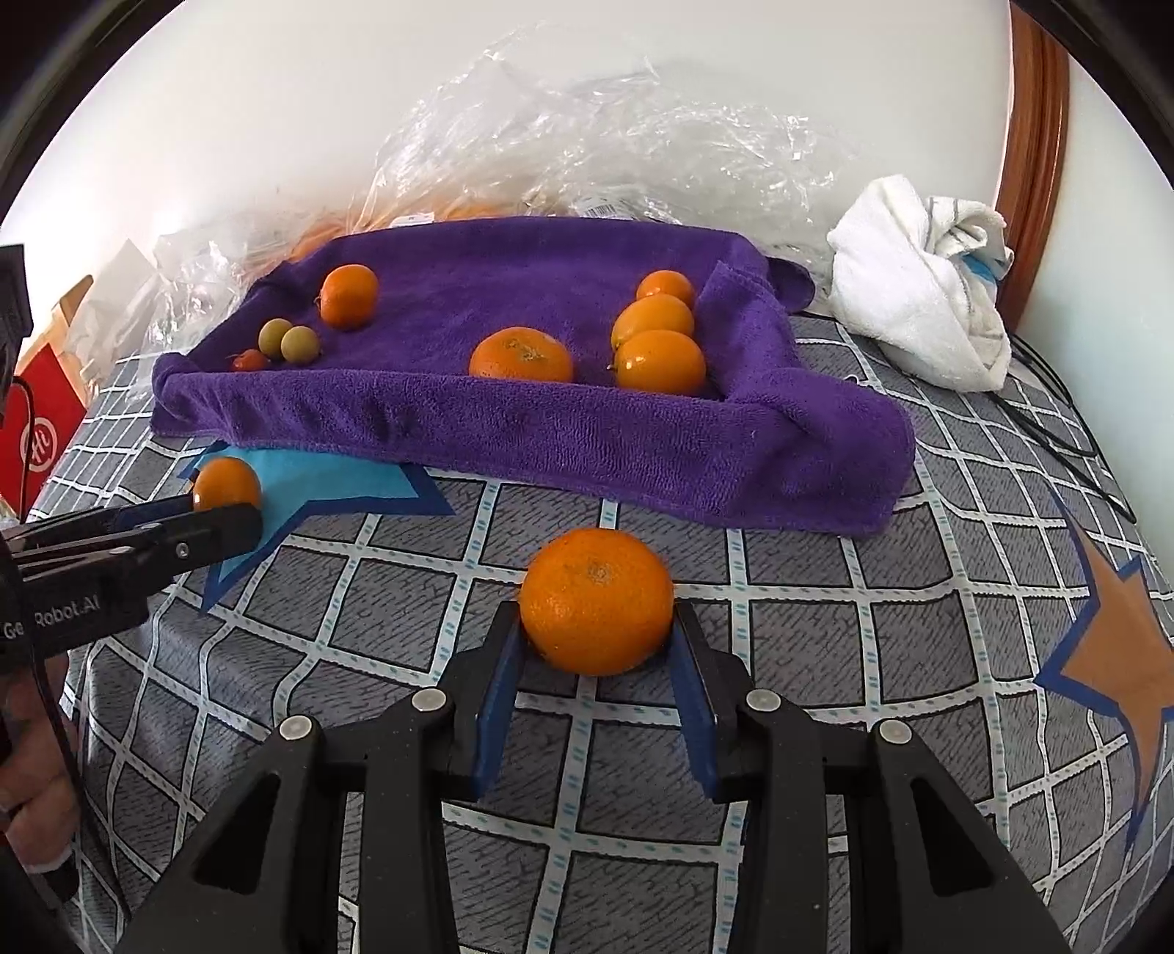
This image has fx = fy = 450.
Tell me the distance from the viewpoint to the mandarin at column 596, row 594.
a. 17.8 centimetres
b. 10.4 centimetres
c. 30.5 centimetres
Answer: b.
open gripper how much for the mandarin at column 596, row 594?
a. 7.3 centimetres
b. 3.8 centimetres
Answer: b.
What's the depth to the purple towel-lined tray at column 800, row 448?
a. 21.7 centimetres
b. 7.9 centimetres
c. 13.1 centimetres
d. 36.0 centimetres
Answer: c.
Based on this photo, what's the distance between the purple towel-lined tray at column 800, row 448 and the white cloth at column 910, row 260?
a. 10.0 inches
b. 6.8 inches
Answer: b.
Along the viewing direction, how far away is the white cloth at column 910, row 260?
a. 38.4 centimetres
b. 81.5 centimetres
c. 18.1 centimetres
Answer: c.
